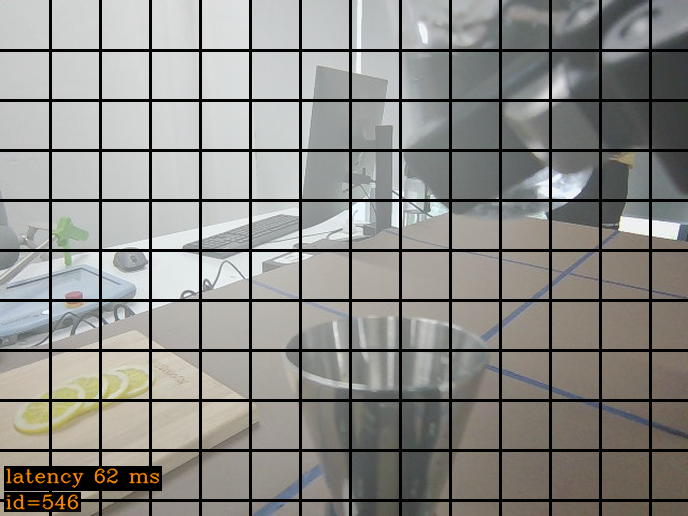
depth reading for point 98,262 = 1.236 m
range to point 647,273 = 0.897 m
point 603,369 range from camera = 0.574 m
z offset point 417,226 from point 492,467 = 0.801 m
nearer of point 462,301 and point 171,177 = point 462,301
